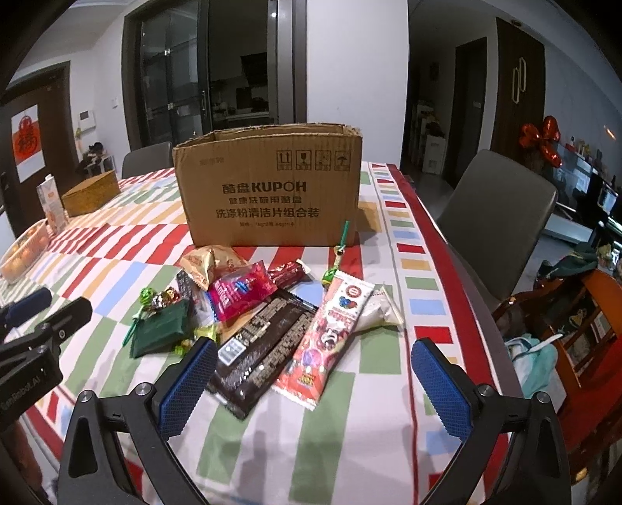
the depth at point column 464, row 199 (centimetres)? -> 67.1 centimetres
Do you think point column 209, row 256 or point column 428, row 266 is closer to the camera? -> point column 209, row 256
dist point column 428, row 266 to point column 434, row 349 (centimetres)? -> 22.6 centimetres
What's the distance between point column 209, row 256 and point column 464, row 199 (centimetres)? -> 78.3 centimetres
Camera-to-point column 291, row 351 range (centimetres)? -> 19.1 centimetres
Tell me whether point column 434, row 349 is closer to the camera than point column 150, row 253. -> yes
